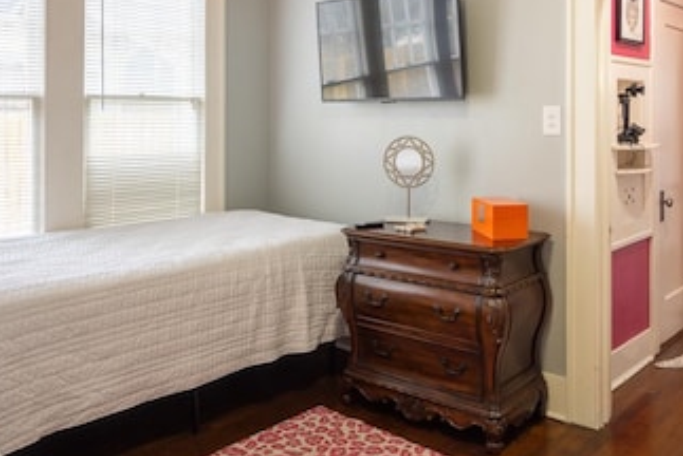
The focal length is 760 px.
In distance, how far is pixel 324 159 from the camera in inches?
168

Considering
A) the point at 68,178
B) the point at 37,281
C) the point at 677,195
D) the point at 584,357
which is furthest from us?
the point at 677,195

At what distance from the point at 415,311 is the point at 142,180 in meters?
1.72

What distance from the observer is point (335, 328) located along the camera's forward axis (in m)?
3.65

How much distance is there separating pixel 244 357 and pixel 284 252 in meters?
0.50

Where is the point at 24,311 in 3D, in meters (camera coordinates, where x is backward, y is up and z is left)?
(-2.55, -0.28, 1.03)

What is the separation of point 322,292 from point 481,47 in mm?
1324

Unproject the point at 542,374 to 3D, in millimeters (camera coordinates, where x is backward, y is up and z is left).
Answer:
(-3330, -660, -902)

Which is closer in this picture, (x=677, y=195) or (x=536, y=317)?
(x=536, y=317)

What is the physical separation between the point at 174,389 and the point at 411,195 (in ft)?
5.04

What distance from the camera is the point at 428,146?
3669mm

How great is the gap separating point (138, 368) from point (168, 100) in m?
1.76

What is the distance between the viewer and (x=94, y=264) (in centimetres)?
297

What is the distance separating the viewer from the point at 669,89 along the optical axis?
4408 millimetres

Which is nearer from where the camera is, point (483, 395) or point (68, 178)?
point (483, 395)

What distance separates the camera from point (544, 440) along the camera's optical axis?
3056mm

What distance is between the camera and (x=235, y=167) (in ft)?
14.6

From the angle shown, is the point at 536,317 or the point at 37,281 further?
the point at 536,317

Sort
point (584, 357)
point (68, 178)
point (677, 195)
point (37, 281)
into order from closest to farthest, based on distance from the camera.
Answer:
point (37, 281)
point (584, 357)
point (68, 178)
point (677, 195)

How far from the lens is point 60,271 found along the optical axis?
2848mm

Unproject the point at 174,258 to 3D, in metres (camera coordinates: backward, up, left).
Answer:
(-3.10, -0.13, 0.66)

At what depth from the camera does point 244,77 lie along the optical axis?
446cm

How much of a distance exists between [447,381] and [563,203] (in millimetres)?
903
